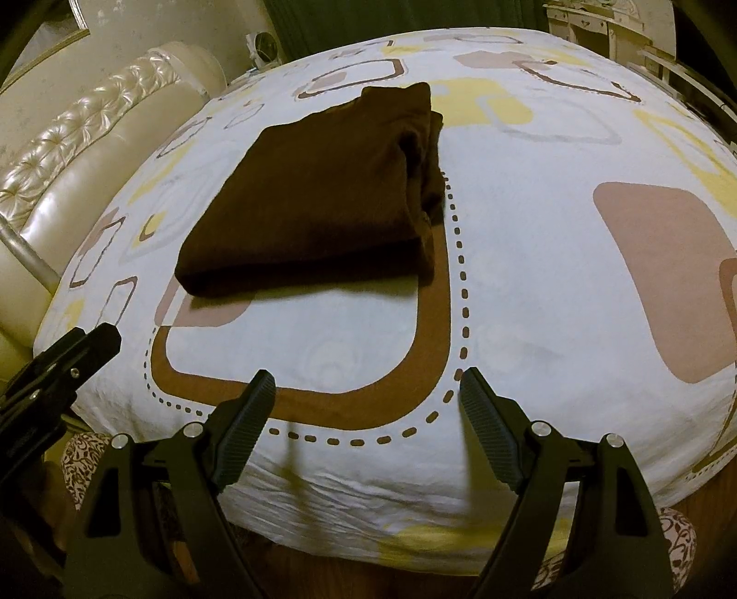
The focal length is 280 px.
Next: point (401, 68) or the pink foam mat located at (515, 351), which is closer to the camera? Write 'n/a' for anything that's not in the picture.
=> n/a
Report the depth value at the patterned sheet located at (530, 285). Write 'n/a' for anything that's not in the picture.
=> 0.136 metres
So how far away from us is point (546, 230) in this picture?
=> 0.153 metres
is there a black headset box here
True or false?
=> False
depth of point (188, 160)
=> 0.493 metres
